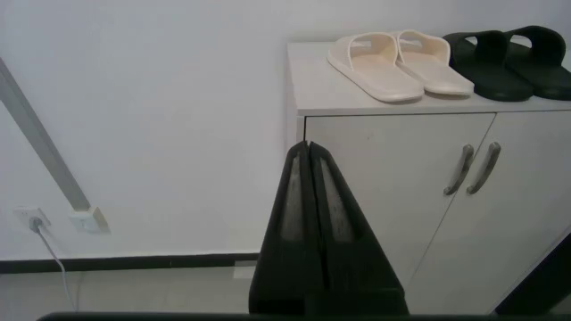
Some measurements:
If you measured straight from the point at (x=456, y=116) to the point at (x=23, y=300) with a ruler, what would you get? Approximately 107.6 cm
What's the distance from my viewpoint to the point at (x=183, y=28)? Approximately 46.7 cm
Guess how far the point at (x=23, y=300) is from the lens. Approximately 77.0 cm
